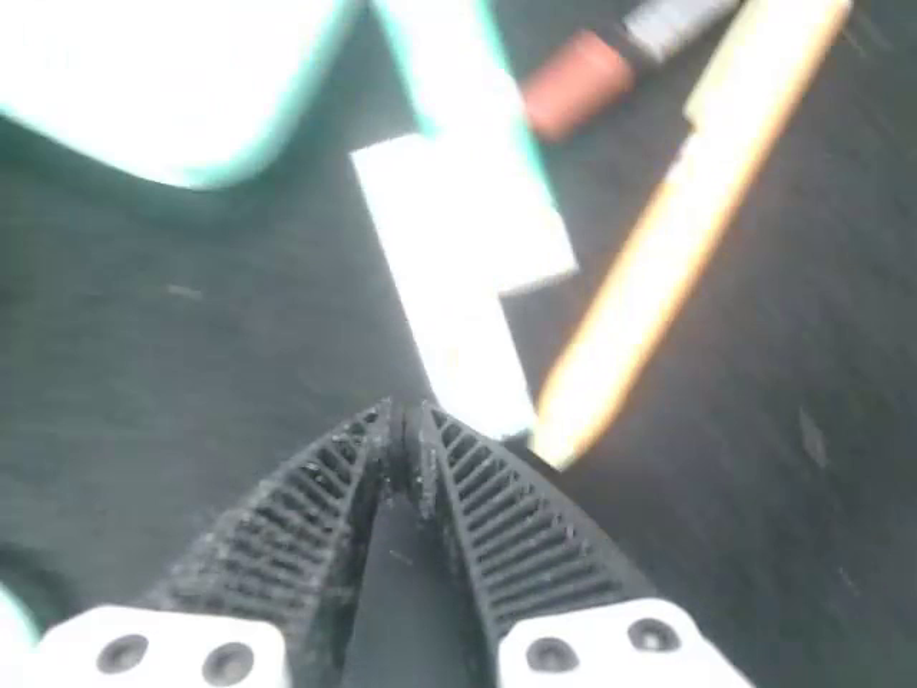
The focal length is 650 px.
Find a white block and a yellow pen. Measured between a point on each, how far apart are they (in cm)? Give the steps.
White block: pixel (459, 273), depth ≈ 14.4 cm
Yellow pen: pixel (674, 244), depth ≈ 15.3 cm
Offset across the image ≈ 5.1 cm
Depth offset = 15.3 - 14.4 = 0.9 cm
Straight-line distance = √(offset across the image² + depth offset²) = √(5.1² + 0.9²) = 5.2 cm
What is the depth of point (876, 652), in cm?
15.4
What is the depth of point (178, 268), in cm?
14.4
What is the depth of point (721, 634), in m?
0.15
